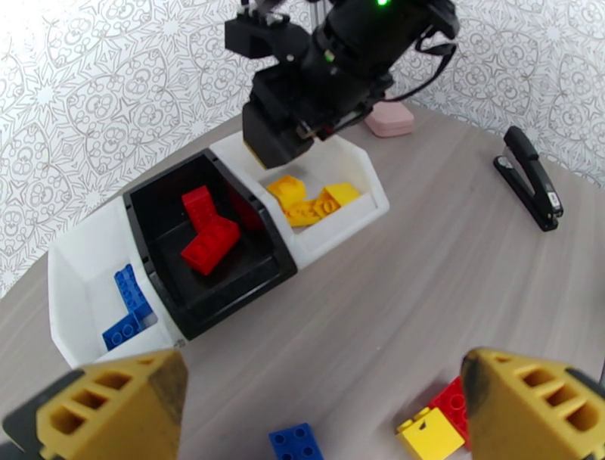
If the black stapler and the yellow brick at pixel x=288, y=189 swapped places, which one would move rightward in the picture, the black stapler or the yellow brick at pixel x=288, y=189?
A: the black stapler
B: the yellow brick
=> B: the yellow brick
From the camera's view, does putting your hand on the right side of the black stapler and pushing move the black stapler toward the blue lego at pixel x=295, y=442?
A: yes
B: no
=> A: yes
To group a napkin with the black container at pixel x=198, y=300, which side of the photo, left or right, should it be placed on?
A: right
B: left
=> B: left
